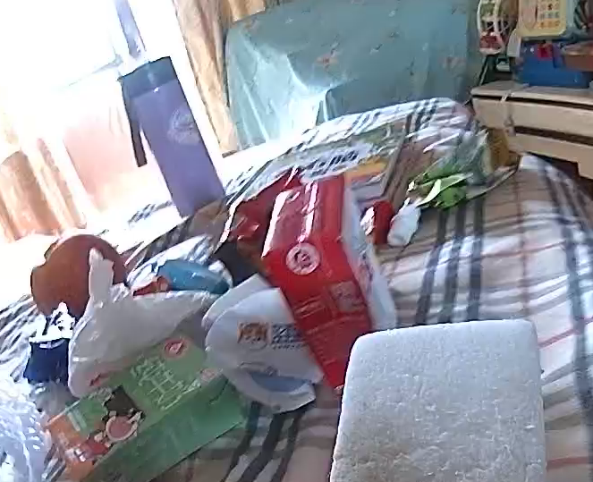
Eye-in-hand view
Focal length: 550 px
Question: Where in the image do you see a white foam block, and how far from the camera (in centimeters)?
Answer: 440,459, 10.5 cm

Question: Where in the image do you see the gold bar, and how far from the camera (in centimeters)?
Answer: The camera can't see the gold bar from here.

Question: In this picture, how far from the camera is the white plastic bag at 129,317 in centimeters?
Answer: 26.6 cm

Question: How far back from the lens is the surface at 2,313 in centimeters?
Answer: 64.9 cm

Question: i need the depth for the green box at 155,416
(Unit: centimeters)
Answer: 22.7 cm

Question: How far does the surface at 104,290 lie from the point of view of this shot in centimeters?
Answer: 27.5 cm

